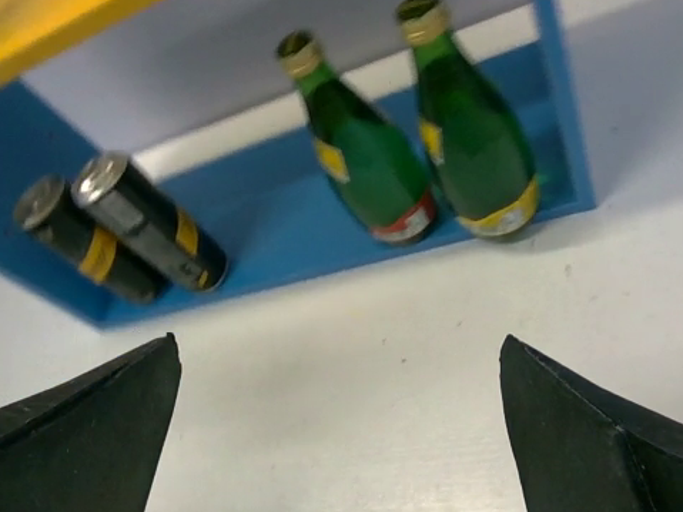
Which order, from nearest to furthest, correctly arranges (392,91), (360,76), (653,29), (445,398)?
(445,398) → (653,29) → (392,91) → (360,76)

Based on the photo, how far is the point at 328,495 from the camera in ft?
1.27

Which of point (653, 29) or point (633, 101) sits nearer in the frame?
point (633, 101)

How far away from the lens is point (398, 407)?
0.40 metres

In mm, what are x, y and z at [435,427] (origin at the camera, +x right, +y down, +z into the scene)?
(65, 118, 378)

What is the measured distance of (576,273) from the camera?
39.2cm

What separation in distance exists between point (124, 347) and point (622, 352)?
462 millimetres

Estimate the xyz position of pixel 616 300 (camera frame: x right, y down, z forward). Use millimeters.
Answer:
(184, 30, 368)

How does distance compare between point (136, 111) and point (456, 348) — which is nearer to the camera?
point (456, 348)

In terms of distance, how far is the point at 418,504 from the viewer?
355 millimetres

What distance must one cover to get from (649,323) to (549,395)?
290 mm

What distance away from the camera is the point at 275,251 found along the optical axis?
0.53 meters

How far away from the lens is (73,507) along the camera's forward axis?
0.315ft

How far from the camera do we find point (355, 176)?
396 mm

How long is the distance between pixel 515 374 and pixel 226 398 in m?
0.39

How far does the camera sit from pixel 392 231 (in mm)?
440

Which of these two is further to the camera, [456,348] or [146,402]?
[456,348]

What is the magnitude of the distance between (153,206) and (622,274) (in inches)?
14.46

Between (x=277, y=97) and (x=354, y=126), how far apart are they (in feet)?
1.17

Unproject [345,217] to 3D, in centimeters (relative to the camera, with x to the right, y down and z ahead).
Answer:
(0.4, -3.5, 51.6)

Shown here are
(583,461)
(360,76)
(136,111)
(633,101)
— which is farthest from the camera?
(136,111)

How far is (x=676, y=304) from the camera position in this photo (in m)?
0.35

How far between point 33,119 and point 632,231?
0.57 meters
